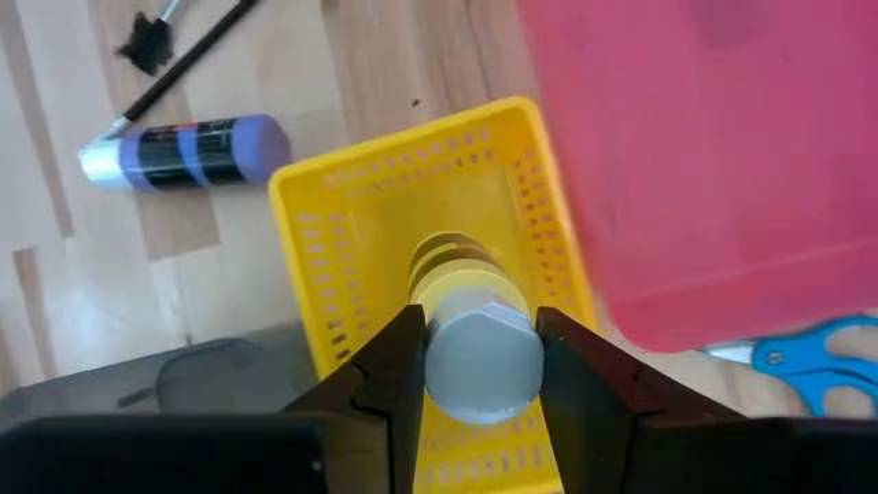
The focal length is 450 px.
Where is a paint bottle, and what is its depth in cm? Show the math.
Position in the image: (211, 153)
Opposite edges: (82, 170), (288, 145)
Size in the image = sqrt((288 - 82)^2 + (170 - 145)^2) = 208 px
Actual size ≈ 10.7 cm
Distance from the camera = focal length * actual size / size in the image = 450 * 10.7 / 208 = 23.1 cm
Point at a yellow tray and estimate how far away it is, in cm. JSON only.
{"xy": [458, 176], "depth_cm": 22.8}
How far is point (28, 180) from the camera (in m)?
0.265
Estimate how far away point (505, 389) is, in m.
0.095
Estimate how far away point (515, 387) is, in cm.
9.5
